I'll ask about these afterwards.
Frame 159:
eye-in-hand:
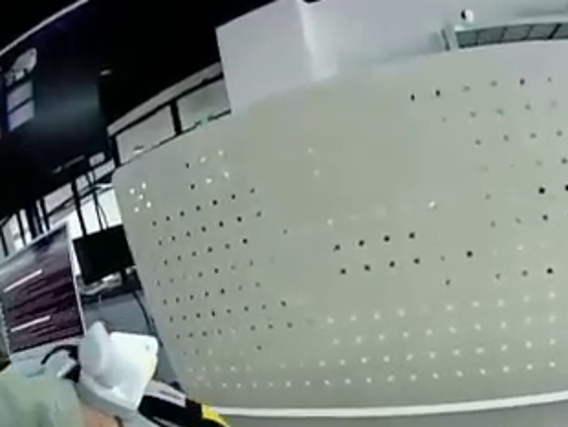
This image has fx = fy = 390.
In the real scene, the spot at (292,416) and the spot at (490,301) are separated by 287 mm, point to point.
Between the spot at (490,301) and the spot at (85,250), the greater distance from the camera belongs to the spot at (85,250).
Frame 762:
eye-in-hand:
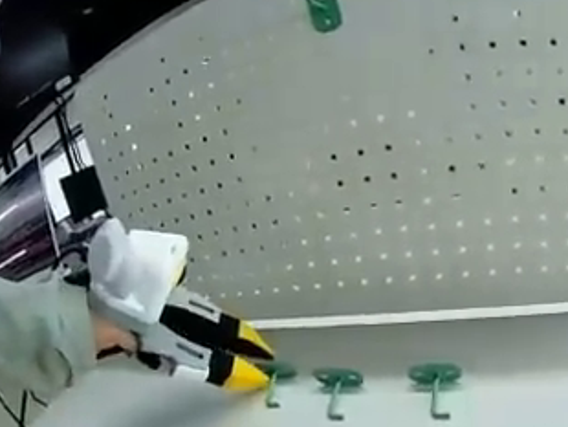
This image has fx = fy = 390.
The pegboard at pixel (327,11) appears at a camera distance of 305 mm.
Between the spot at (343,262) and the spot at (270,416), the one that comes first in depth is the spot at (270,416).
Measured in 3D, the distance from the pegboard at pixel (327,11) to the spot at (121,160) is 295 mm.
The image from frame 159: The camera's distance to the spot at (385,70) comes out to 339 mm.
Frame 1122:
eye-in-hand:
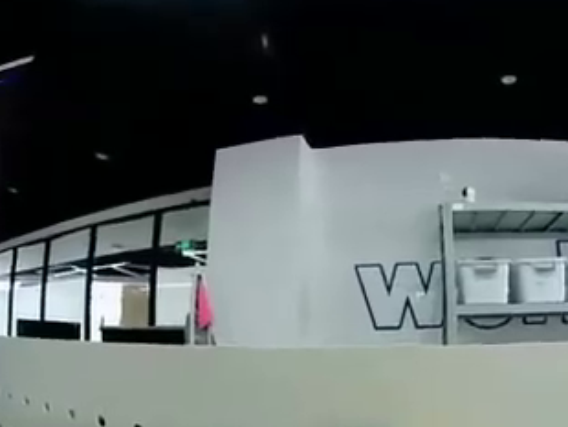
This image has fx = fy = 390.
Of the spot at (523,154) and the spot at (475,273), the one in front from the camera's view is the spot at (475,273).
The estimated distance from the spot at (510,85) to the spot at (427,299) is 1582 mm.
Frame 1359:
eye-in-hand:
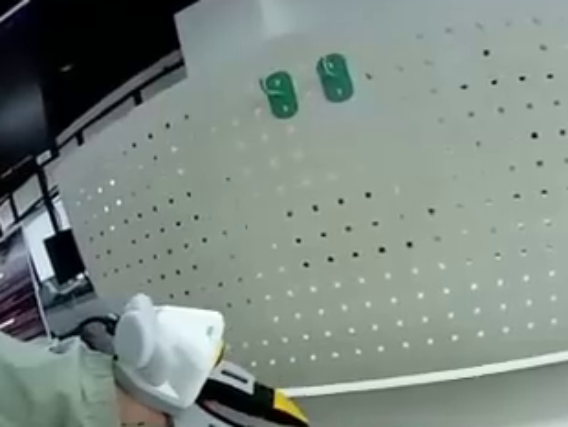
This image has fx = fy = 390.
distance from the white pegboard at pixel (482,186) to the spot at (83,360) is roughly 352 mm
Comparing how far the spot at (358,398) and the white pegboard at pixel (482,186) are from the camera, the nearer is the white pegboard at pixel (482,186).
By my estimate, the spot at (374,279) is 353 mm from the camera.
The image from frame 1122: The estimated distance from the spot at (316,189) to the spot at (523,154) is 1573 mm.
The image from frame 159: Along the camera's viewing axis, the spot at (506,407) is 325 mm out.
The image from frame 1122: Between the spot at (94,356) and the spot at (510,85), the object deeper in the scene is the spot at (510,85).
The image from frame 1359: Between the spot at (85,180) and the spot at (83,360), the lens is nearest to the spot at (83,360).
